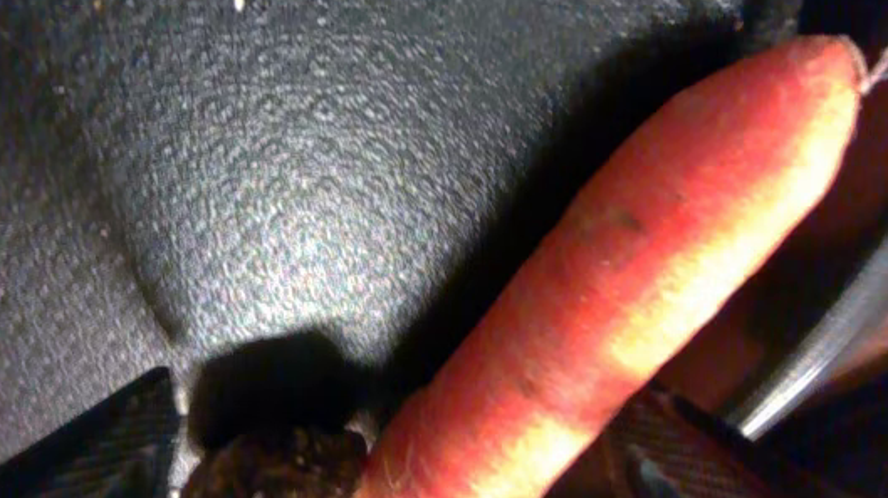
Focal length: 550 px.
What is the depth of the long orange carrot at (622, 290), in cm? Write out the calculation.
Actual size ~ 2.3 cm
Edges: (555, 227), (683, 347)
Apparent size = sqrt((683 - 555)**2 + (347 - 227)**2) = 175 px
Distance = focal length * actual size / apparent size = 550 * 2.3 / 175 = 7.2 cm
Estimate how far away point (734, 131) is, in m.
0.062
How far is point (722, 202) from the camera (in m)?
0.064
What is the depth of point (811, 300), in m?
0.082
